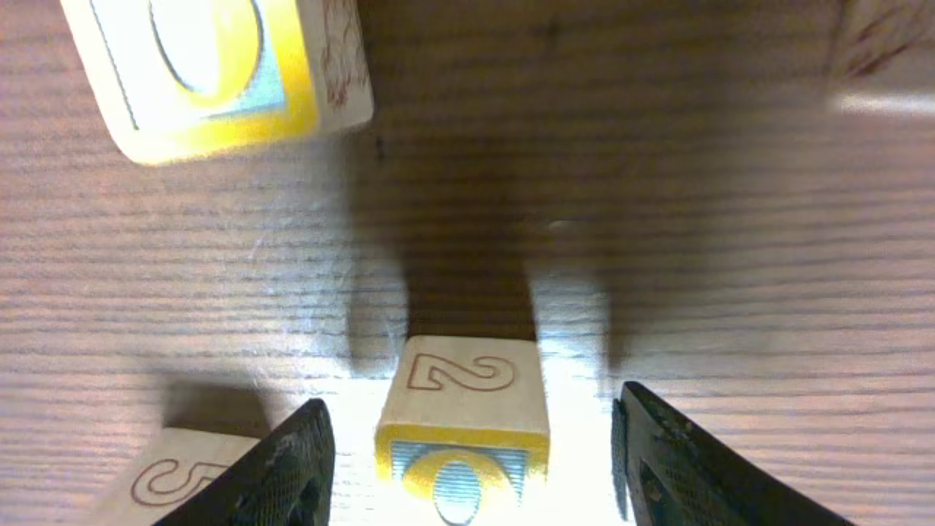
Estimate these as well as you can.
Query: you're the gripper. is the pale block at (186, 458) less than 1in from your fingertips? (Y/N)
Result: N
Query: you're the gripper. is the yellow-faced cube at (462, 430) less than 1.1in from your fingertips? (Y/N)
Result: Y
